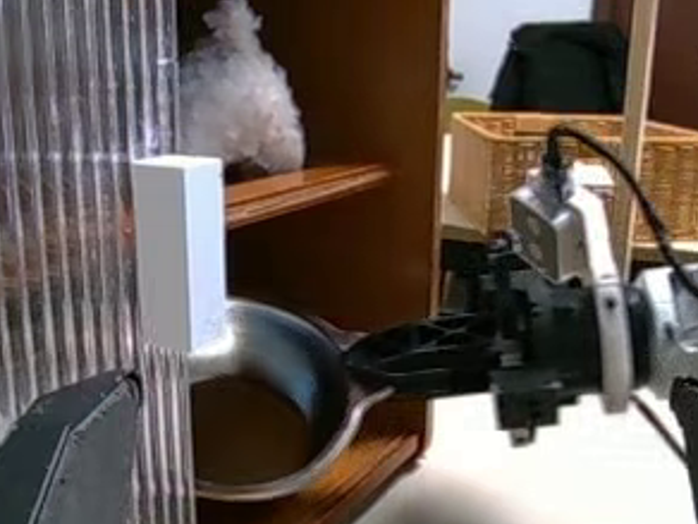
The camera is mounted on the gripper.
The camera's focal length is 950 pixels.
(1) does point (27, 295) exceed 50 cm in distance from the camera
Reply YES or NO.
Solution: NO
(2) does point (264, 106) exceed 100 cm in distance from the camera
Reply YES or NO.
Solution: NO
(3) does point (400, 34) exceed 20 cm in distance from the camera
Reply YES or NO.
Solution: YES
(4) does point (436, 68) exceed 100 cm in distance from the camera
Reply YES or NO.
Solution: NO
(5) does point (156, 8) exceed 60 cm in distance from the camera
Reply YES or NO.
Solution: NO
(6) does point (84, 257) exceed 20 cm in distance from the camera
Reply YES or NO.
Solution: YES
